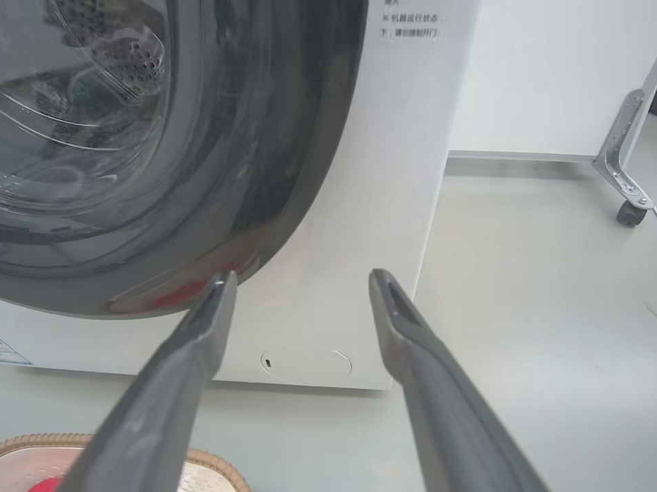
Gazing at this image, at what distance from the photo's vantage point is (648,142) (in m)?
1.120

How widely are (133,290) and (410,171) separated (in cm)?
25.0

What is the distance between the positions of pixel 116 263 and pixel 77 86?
14.5 centimetres

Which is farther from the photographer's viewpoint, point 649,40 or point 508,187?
point 508,187

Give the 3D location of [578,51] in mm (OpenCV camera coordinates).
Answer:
(511, -398, 719)

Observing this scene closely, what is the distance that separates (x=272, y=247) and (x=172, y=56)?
0.446 feet

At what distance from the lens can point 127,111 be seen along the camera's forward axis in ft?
0.868

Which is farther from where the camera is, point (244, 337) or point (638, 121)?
point (638, 121)

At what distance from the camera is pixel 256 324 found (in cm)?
36.2

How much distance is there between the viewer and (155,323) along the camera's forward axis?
36.9cm

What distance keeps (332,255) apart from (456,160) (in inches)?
35.24

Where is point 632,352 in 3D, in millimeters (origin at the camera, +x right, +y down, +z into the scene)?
(478, 167, 521)

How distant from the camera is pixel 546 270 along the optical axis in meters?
0.669

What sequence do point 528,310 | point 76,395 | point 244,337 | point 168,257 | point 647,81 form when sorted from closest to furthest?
point 168,257 < point 244,337 < point 76,395 < point 528,310 < point 647,81

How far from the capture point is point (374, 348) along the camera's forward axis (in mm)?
387

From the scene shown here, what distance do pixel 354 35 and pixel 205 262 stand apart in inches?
7.29

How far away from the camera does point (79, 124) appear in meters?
0.279

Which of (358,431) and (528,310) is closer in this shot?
(358,431)

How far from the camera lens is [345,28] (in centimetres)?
17.8

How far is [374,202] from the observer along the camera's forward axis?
26.3cm

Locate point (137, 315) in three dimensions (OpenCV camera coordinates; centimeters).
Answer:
(-18.1, 6.5, 30.5)

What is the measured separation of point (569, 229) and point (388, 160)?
72.9 centimetres

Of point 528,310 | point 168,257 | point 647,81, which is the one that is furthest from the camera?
point 647,81
